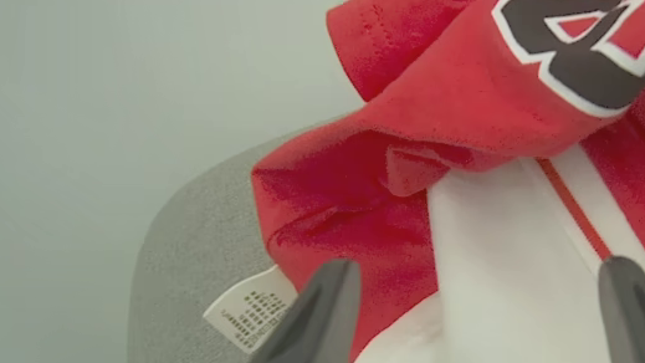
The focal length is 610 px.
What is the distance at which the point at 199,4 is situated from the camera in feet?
1.587

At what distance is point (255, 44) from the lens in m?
0.502

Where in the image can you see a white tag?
(249,315)

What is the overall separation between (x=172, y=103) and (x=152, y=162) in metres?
0.055

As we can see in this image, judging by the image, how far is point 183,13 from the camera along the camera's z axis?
48.5cm

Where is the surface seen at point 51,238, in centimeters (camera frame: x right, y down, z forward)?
(-21.5, 4.9, 57.0)

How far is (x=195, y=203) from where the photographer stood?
0.391 metres

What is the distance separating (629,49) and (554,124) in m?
0.019

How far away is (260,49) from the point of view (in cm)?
50.5

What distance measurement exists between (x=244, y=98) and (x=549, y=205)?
1.350 ft

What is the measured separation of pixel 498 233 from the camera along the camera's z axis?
0.139 meters

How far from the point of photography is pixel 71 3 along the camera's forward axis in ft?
1.560

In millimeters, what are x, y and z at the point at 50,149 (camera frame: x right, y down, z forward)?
(-197, -20, 529)

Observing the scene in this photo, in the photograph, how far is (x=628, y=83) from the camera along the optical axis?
0.100 metres

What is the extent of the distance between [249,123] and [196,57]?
0.063m
